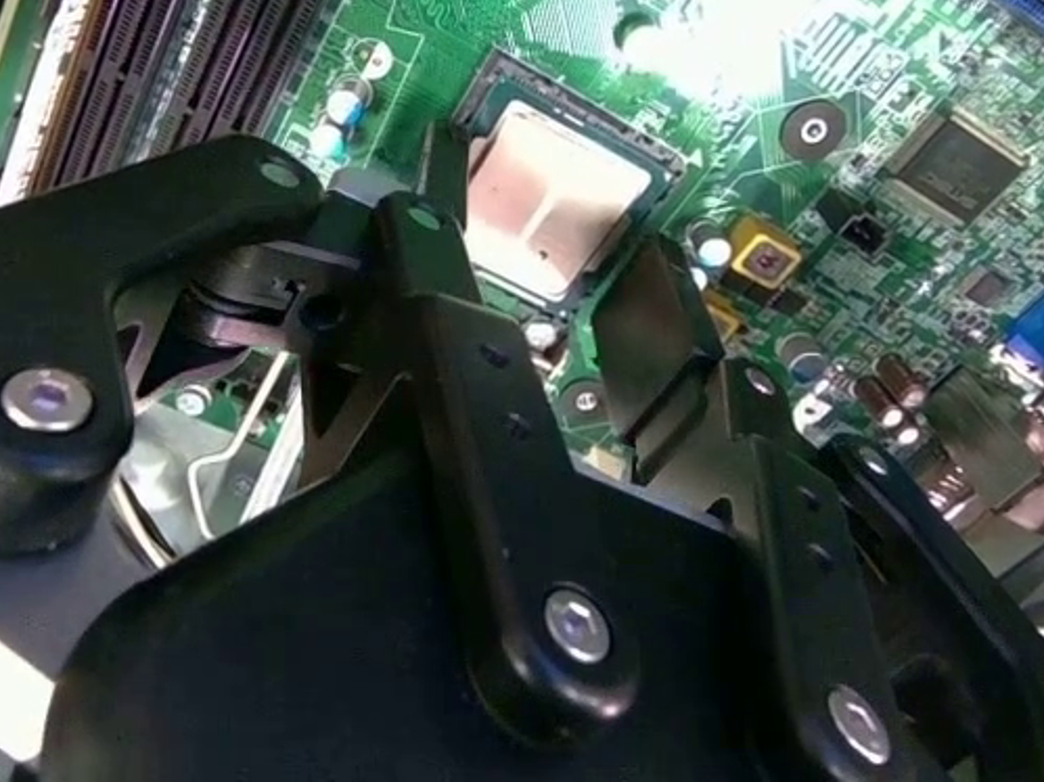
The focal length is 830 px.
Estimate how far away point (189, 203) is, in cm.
9.4
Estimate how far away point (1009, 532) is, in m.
0.16
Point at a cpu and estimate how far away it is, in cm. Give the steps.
Location: (549, 197)
Opposite edges: (491, 277), (581, 133)
Span in pixels = sqrt((581 - 491)^2 + (277 - 133)^2) = 170 px
Actual span: about 3.3 cm
Distance = focal length * actual span / span in pixels = 830 * 3.3 / 170 = 16.1 cm
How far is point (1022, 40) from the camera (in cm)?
14.2
